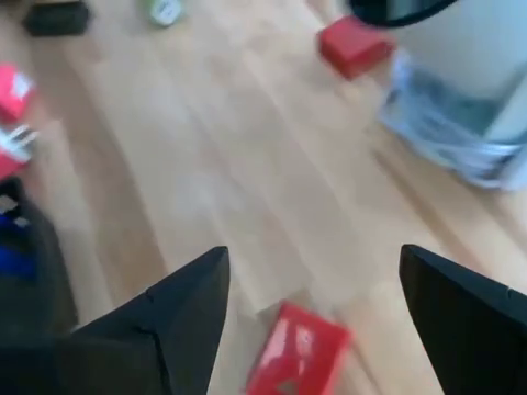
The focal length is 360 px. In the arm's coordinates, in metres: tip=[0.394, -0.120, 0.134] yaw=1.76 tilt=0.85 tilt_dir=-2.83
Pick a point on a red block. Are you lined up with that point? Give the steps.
Red block: pixel (294, 350)
Going straight down, the gripper lands at: (334, 323)
Gap right in the image ~ -0.023 m
Gap up in the image ~ -0.018 m
Image right, in the arm's axes = (cos(yaw), sin(yaw)) = (cos(1.76), sin(1.76)) = (-0.188, 0.982)
Image up, in the arm's axes = (-sin(yaw), cos(yaw)) = (-0.982, -0.188)
Move = gap right * image right + gap up * image up = -0.023 * (-0.188, 0.982) + (-0.018) * (-0.982, -0.188) = (0.022, -0.019) m
Goal = tip + move = (0.394, -0.120) + (0.022, -0.019) = (0.416, -0.139) m
Length of the move = sqrt(0.022**2 + (-0.019)**2) = 0.029 m
Lined up (within 0.02 m)? 0.029 >= 0.02, so no
